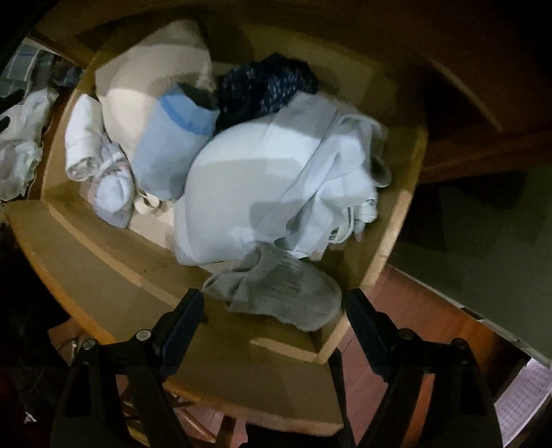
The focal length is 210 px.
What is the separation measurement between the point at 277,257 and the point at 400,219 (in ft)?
0.294

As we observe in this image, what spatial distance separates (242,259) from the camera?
0.157 meters

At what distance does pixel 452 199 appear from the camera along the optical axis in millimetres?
228

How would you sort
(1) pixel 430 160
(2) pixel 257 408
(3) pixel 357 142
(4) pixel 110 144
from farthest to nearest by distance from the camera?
(4) pixel 110 144 > (1) pixel 430 160 > (3) pixel 357 142 > (2) pixel 257 408

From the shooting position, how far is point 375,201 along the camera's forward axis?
0.462ft

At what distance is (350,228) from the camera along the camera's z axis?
14.4 cm

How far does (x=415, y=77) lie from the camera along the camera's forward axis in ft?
0.430

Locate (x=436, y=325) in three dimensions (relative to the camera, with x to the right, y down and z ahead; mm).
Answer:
(531, 298, 507)

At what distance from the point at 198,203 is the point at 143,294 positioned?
8.2 cm

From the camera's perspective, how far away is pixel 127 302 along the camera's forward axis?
0.383 ft

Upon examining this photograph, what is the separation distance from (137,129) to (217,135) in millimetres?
96

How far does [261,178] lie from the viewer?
0.426 ft

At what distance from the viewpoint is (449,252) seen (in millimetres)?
208

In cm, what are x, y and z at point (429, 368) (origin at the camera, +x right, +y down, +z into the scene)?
(5.8, 5.1, 5.3)

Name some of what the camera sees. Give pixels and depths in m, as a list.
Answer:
- wooden drawer [114,248]: 0.156 m

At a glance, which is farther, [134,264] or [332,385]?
[134,264]

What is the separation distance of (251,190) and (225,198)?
0.020 meters

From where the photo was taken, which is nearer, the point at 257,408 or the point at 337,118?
the point at 257,408
